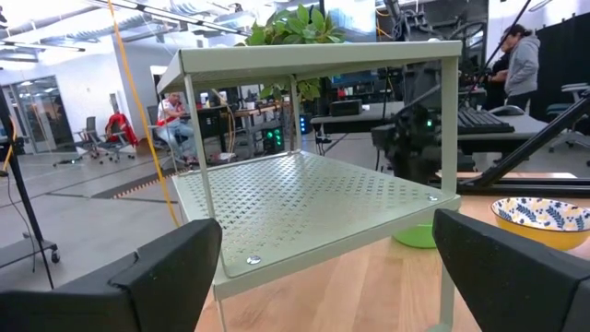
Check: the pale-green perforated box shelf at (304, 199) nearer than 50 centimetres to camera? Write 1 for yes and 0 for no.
1
